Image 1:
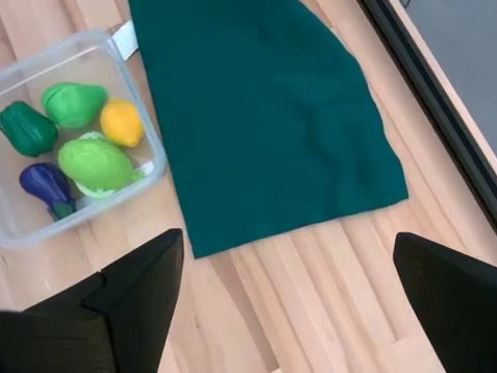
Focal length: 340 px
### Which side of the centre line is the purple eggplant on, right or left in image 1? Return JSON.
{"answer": "left"}

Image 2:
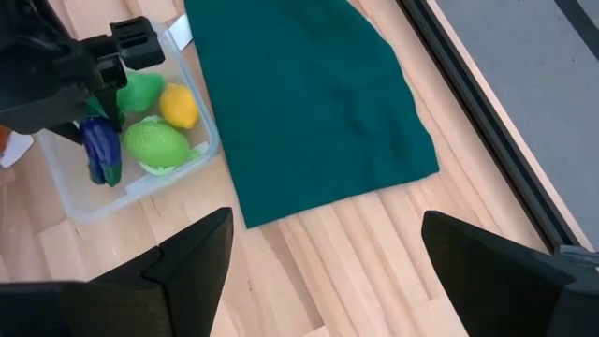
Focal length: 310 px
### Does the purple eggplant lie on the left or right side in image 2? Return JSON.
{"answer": "left"}

